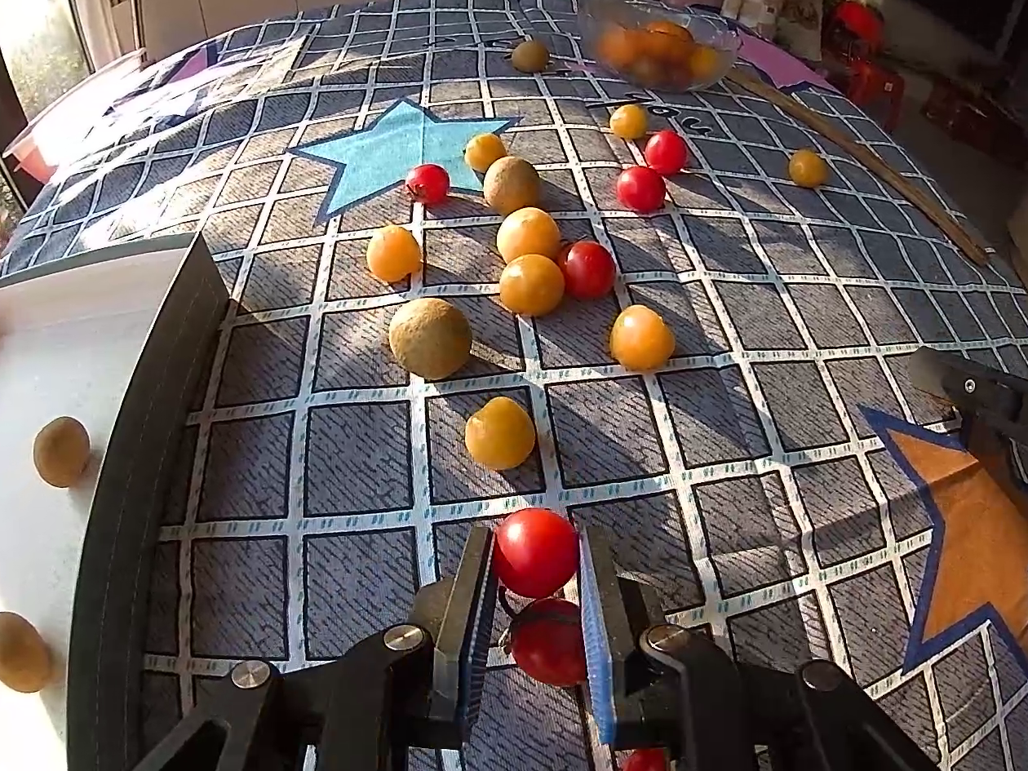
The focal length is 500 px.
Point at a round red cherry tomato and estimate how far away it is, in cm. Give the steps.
Pixel: (534, 560)
Endpoints: (535, 507), (535, 598)
Size in pixels = 598 − 507 = 91 px
True size ≈ 2.0 cm
Distance from the camera = focal length × true size / size in pixels = 500 × 2.0 / 91 = 11.0 cm
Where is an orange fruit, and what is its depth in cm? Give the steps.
Pixel: (530, 287)
Endpoints: (498, 285), (564, 285)
Size in pixels = 564 − 498 = 66 px
True size ≈ 2.3 cm
Distance from the camera = focal length × true size / size in pixels = 500 × 2.3 / 66 = 17.4 cm
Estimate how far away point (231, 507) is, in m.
0.134
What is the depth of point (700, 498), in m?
0.148
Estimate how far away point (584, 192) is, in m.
0.225
